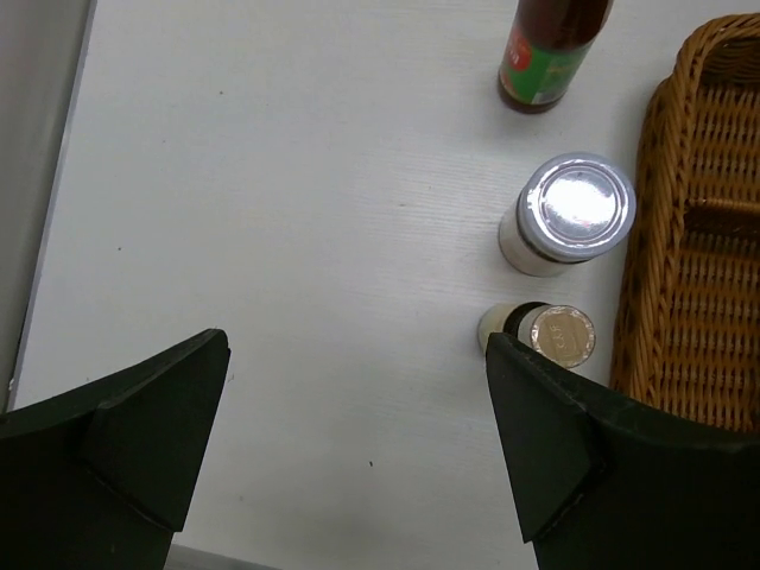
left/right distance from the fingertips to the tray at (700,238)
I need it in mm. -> Right by 241 mm.
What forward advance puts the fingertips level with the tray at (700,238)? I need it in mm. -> Approx. 159 mm.
